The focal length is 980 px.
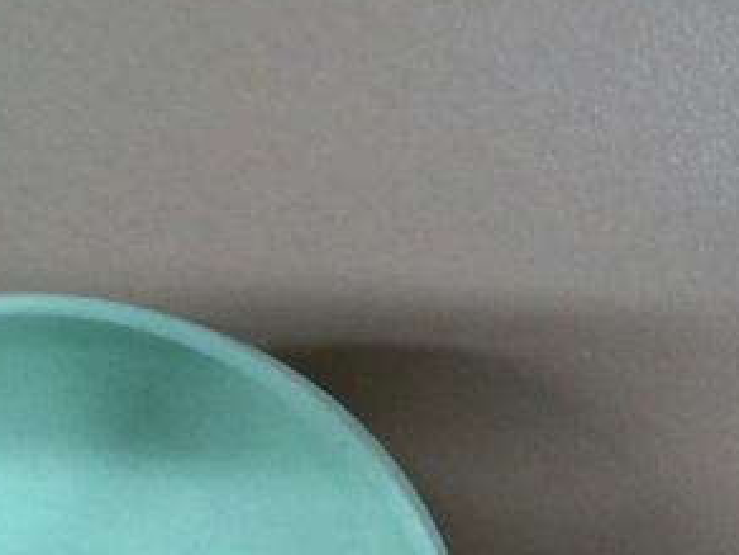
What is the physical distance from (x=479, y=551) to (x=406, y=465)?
2.2cm

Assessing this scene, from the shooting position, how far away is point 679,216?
17.9 cm

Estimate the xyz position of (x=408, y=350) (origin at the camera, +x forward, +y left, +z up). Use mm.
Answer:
(191, -8, -14)

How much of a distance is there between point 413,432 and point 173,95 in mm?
79

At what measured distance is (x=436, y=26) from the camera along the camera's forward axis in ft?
0.612

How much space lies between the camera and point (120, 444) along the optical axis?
188mm

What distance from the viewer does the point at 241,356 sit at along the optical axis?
0.502 ft

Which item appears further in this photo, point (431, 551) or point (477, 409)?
point (477, 409)

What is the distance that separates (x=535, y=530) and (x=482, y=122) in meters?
0.079

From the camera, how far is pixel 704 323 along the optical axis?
7.04 inches

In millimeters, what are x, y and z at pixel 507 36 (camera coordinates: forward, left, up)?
(184, -26, 45)

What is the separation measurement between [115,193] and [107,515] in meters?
0.061

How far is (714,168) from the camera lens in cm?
17.7

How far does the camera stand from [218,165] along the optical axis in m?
0.196

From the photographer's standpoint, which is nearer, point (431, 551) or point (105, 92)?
point (431, 551)

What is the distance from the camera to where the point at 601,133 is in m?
0.181

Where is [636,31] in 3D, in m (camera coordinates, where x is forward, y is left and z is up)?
(0.179, -0.049, 0.046)

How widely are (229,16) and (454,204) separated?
0.055 metres

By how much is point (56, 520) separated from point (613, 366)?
4.28 inches

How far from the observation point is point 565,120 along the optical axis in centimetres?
18.2

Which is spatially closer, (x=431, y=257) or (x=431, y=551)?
(x=431, y=551)
